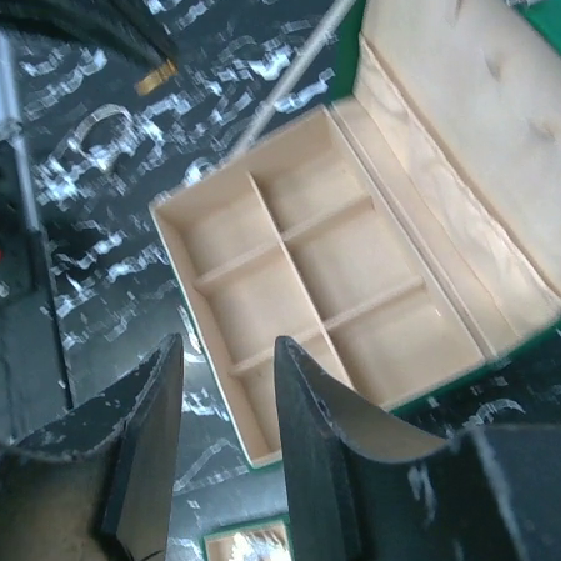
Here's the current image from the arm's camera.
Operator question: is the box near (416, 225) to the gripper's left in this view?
no
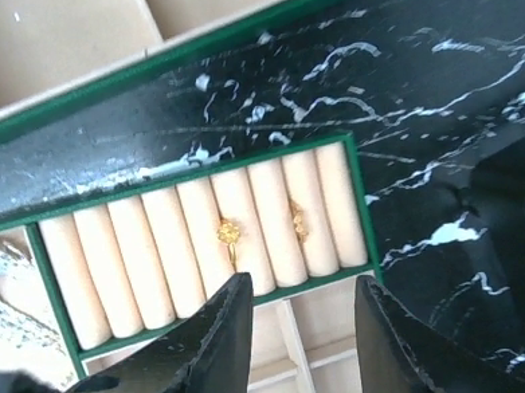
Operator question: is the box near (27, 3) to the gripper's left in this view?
yes
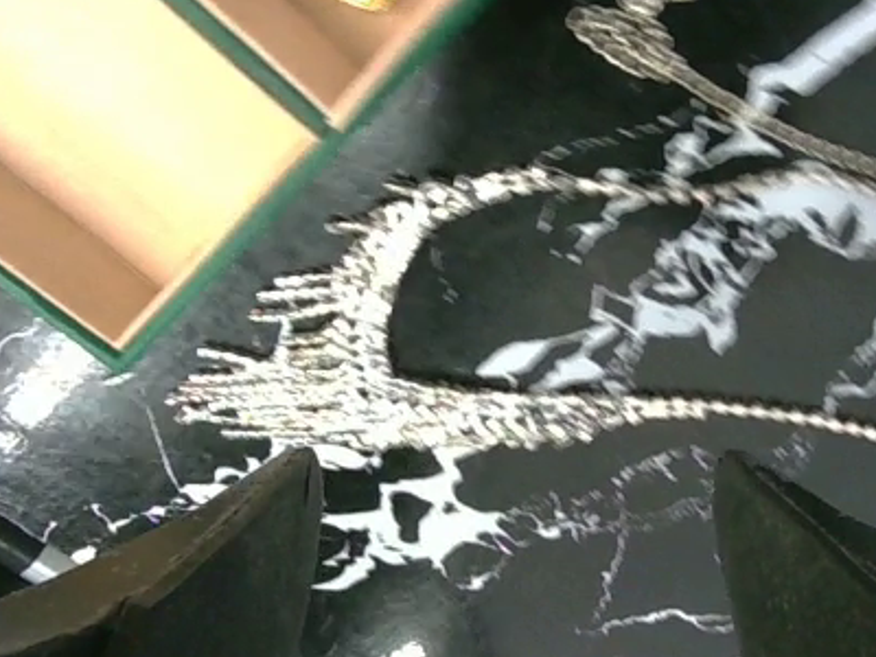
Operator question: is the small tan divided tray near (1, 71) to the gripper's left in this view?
yes
